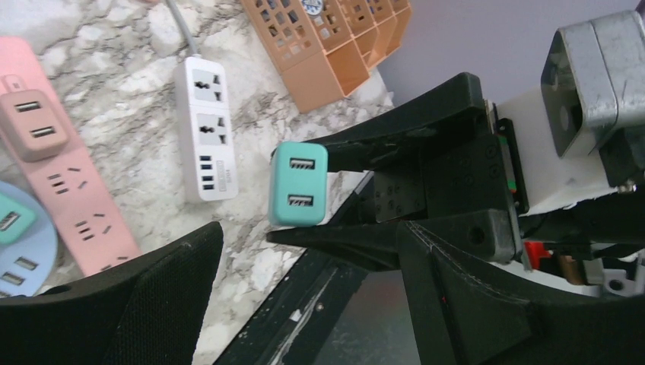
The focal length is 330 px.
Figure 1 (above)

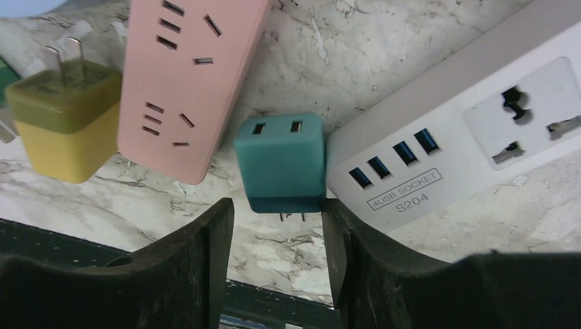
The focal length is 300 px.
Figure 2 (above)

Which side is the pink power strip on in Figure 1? left
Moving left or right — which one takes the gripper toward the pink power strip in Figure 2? left
